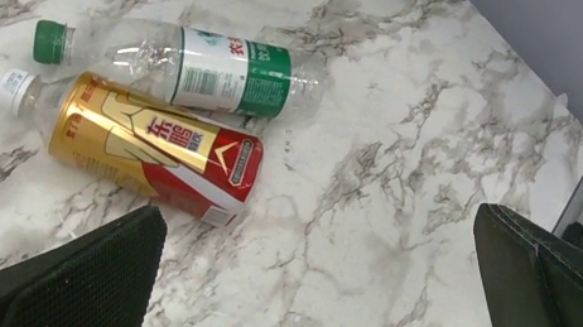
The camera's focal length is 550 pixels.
Operator: If this photo were mirrored by mistake, on which side of the bottle located at <207, 71> would the green cap located at <51, 30> appear, right or left?
Robot: right
Operator: Which direction, right or left, do you sweep the green cap located at <51, 30> to get it farther from the gripper, as the camera sees it?
Robot: left
